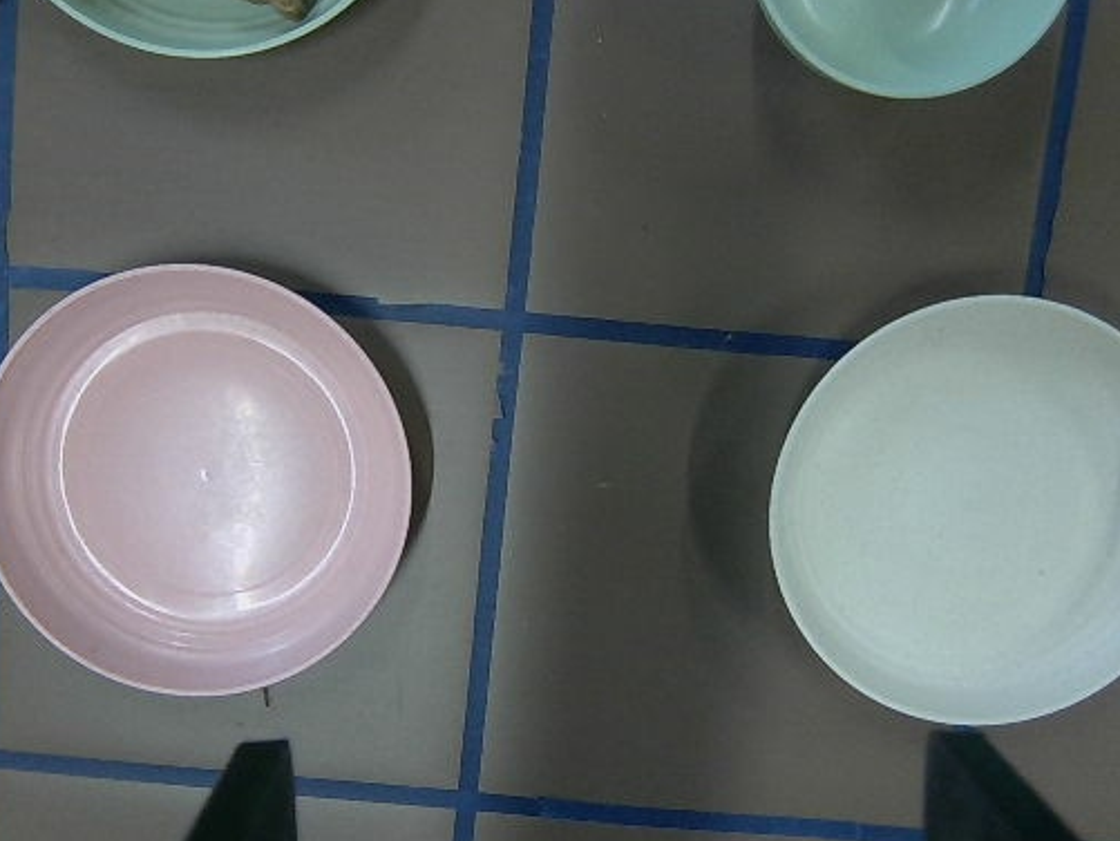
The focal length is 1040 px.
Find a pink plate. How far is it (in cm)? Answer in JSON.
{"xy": [191, 470], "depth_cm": 50.0}
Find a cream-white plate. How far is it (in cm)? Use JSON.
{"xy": [991, 493], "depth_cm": 49.4}
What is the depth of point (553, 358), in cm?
49.4
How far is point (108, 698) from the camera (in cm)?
51.5
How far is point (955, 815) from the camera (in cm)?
13.7
